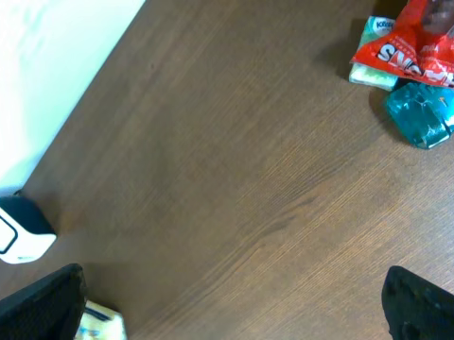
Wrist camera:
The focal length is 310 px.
Say whether the arm needs to shift left or right to align with the bottle at (431, 110). Reply in plain English. Answer: Pretty sure it's right.
Before grasping the packet at (419, 52), should you move the gripper right? Answer: yes
360 mm forward along the gripper axis — would that still leave it short of the bottle at (431, 110)? Answer: no
To center the gripper's aim on the packet at (419, 52), which vertical direction in the camera picture? Reply in plain English. Answer: That's a move up.
How far must you still advance to be level with the packet at (419, 52)? Reply in plain English. Answer: 269 mm or so.
